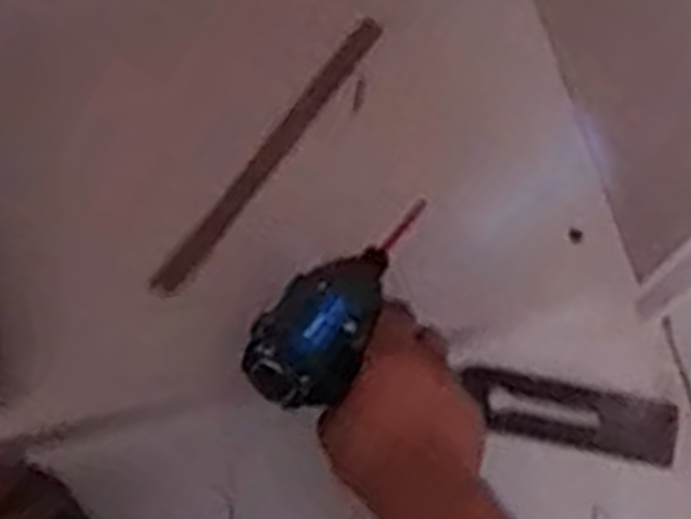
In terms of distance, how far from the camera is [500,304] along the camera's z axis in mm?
870

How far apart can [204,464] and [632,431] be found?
33.0 centimetres

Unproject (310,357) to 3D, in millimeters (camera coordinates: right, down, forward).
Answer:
(-22, 62, 711)

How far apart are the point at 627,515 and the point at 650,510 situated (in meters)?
0.018

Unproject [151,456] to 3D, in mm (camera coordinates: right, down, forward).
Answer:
(-146, 148, 843)

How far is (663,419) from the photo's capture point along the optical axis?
89.6cm

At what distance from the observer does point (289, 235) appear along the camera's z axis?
86.7cm

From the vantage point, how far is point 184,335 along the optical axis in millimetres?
853

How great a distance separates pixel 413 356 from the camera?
2.232ft

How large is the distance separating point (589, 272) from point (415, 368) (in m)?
0.259

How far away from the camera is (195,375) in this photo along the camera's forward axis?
0.855 m

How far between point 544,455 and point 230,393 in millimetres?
248

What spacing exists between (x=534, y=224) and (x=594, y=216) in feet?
0.148

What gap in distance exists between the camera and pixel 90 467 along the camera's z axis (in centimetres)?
83.2

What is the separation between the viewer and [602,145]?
2.783 ft

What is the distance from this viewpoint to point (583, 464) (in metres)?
0.885

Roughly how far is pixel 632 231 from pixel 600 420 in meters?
0.155

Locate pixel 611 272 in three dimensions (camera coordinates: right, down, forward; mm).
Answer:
(202, 10, 873)
